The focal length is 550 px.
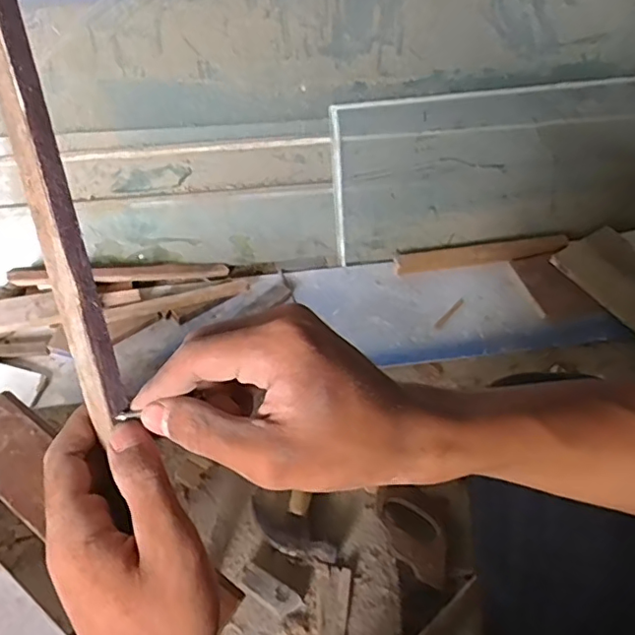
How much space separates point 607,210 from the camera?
1.286 meters

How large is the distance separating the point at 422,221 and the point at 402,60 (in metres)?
0.292

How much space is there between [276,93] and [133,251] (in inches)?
14.99

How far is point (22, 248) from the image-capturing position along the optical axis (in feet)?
3.128

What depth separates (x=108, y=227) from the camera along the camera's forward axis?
95.1cm

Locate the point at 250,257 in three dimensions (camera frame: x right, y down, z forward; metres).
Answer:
(-0.134, -0.116, 1.035)

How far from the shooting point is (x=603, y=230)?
1.130 m

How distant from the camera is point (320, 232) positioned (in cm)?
105.0

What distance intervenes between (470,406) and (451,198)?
0.867 m

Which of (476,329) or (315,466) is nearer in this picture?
(315,466)

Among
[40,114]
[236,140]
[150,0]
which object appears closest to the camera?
[40,114]

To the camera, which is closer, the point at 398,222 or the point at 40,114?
the point at 40,114

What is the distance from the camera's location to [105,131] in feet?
3.000

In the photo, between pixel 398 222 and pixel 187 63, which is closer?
pixel 187 63

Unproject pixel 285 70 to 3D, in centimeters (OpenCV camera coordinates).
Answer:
(-6.1, -42.5, 92.9)

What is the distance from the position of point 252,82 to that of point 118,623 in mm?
882

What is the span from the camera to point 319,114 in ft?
3.239

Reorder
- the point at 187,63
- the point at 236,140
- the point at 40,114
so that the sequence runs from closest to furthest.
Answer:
1. the point at 40,114
2. the point at 187,63
3. the point at 236,140

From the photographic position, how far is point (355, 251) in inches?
42.09

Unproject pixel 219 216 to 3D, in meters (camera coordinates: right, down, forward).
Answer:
(-0.188, -0.189, 1.000)

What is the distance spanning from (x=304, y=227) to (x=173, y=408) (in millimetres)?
831

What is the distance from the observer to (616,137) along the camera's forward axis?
1209mm

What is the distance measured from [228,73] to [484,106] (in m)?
0.481
